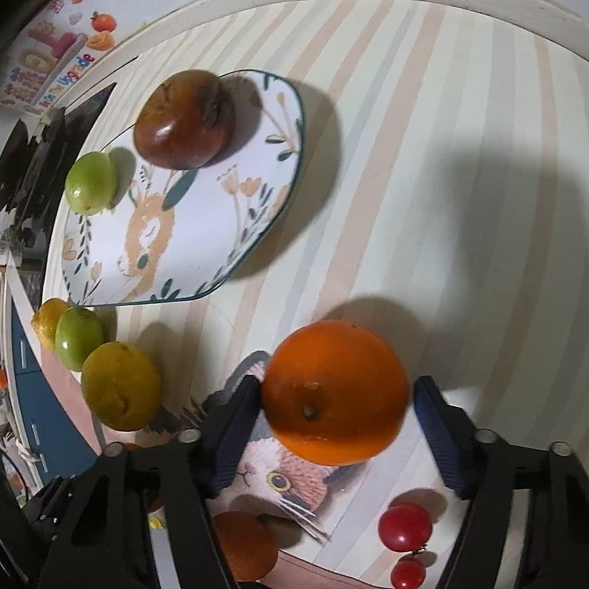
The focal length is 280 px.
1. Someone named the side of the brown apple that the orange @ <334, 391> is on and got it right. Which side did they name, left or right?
right
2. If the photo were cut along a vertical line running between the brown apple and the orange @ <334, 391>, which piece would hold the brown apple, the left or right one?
left
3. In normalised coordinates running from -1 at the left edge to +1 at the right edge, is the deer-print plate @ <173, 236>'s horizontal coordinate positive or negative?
negative
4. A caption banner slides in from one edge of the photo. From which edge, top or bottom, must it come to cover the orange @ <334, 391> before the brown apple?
bottom
